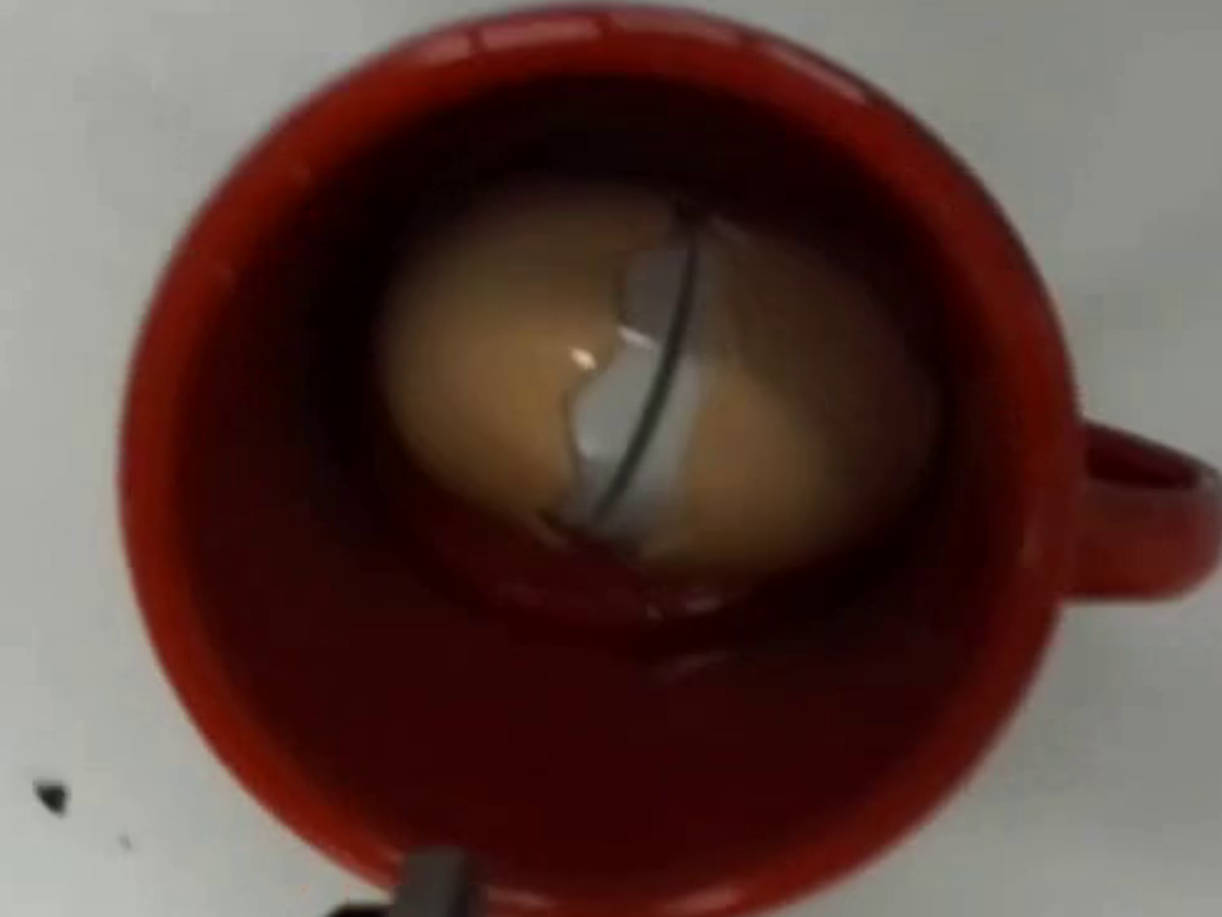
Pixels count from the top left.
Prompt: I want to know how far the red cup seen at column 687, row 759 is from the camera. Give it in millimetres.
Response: 213 millimetres.

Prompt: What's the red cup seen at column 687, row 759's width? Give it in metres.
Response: 0.094 metres.

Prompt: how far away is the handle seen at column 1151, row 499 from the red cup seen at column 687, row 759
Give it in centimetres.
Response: 6.0 centimetres.

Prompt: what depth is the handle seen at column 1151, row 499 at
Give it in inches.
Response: 7.6 inches.

